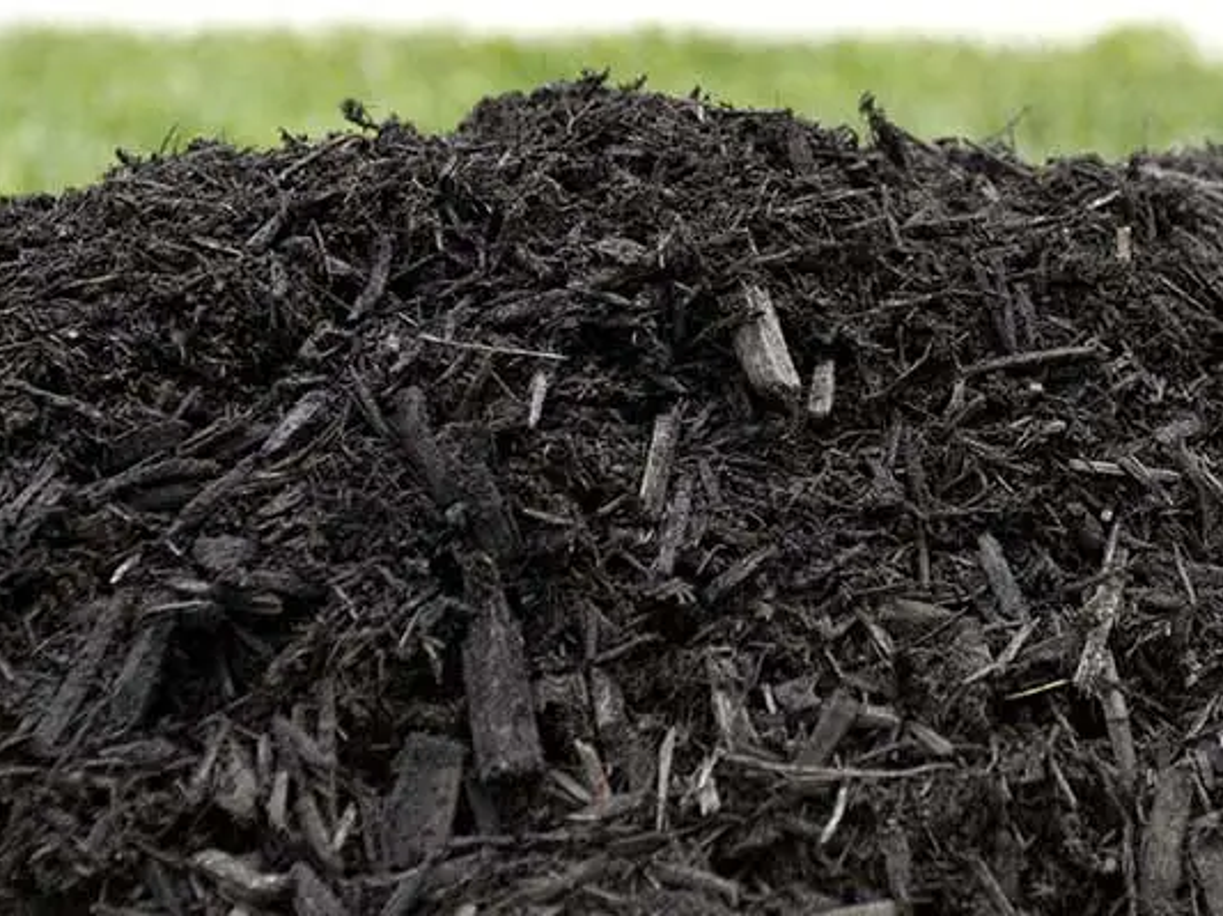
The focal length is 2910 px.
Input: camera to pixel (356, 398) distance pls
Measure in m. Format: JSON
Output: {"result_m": 0.838}
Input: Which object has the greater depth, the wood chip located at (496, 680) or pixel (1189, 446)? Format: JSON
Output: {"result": "pixel (1189, 446)"}
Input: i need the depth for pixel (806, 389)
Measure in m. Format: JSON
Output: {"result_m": 0.872}
